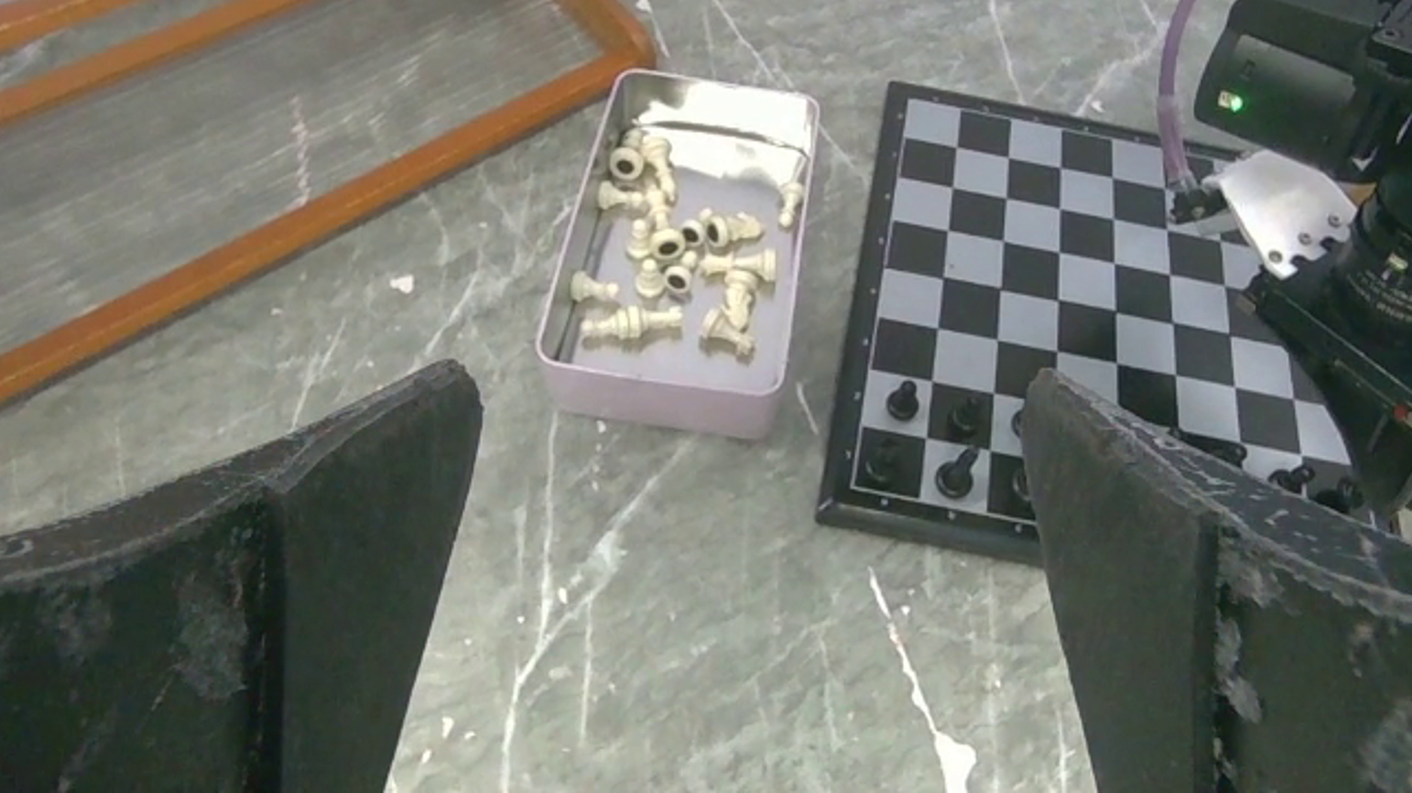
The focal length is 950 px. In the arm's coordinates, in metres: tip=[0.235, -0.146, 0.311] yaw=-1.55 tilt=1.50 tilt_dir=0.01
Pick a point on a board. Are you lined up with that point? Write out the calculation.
Board: pixel (1032, 274)
Going straight down, the gripper lands at: (695, 727)
Gap right in the picture: about 0.169 m
Gap up in the picture: about 0.229 m
Picture right, in the arm's axes = (cos(yaw), sin(yaw)) = (cos(-1.55), sin(-1.55)) = (0.021, -1.000)
Picture up, in the arm's axes = (-sin(yaw), cos(yaw)) = (1.000, 0.021)
Move = gap right * picture right + gap up * picture up = 0.169 * (0.021, -1.000) + 0.229 * (1.000, 0.021) = (0.233, -0.164) m
Target = tip + move = (0.235, -0.146) + (0.233, -0.164) = (0.468, -0.310) m
Distance to move = sqrt(0.233^2 + (-0.164)^2) = 0.285 m
Lined up (within 0.02 m)? 0.285 >= 0.02, so no
